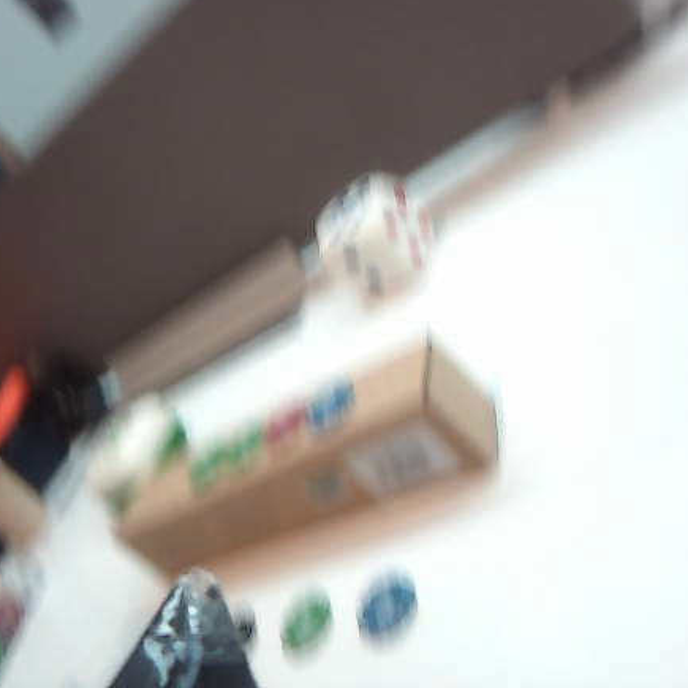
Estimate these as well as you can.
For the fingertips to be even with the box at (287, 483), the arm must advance 269 millimetres.
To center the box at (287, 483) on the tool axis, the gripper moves 18 millimetres to the right and 253 millimetres down.
